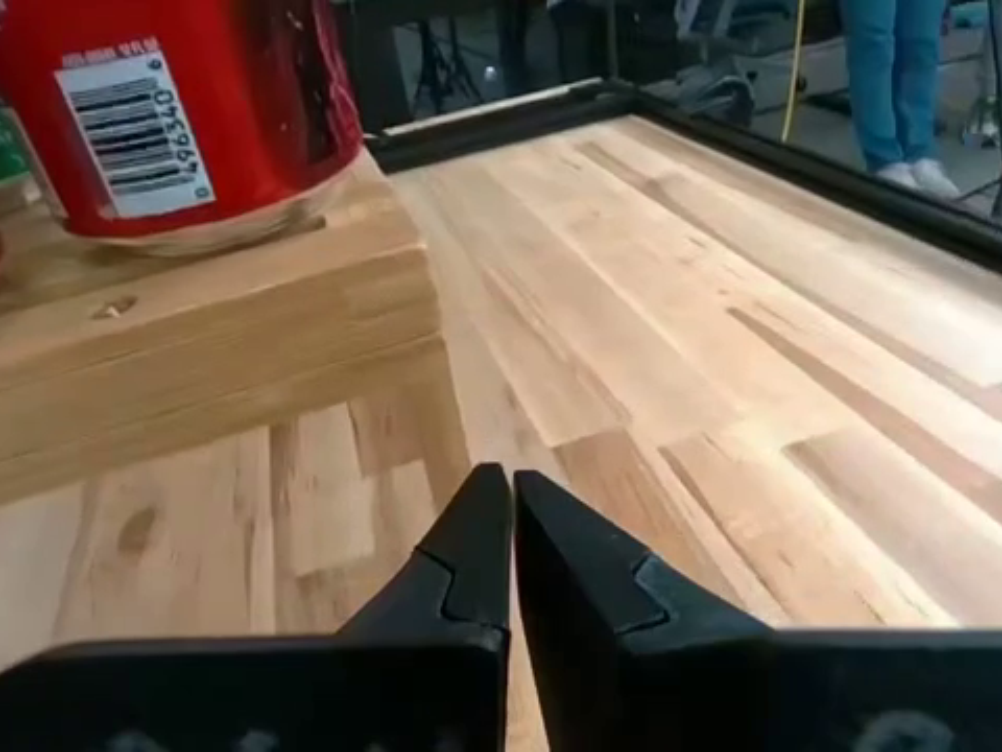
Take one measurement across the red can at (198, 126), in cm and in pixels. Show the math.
Real span ~ 5.9 cm
Edge pixels: (19, 126), (360, 126)
Apparent span = 360 - 19 = 341 px
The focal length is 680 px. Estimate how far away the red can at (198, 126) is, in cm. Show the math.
Depth = focal length * real span / apparent span = 680 * 5.9 / 341 = 11.8 cm
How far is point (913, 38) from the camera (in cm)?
214.0
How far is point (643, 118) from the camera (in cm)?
71.9
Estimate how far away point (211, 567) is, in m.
0.29
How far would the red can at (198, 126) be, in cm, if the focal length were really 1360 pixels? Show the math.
Depth = focal length * real span / apparent span = 1360 * 5.9 / 341 = 23.5 cm
